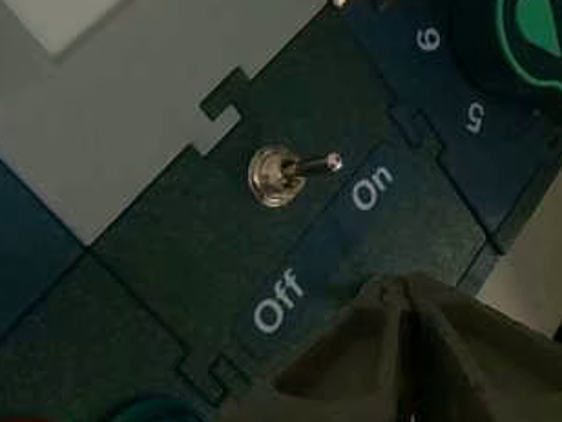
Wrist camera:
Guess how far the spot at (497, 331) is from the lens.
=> ~105 millimeters
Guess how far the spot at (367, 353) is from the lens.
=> ~101 millimeters
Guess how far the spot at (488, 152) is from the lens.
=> ~267 millimeters
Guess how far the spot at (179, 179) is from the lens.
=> ~204 millimeters
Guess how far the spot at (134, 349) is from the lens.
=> ~198 millimeters
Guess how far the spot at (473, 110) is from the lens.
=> ~263 millimeters
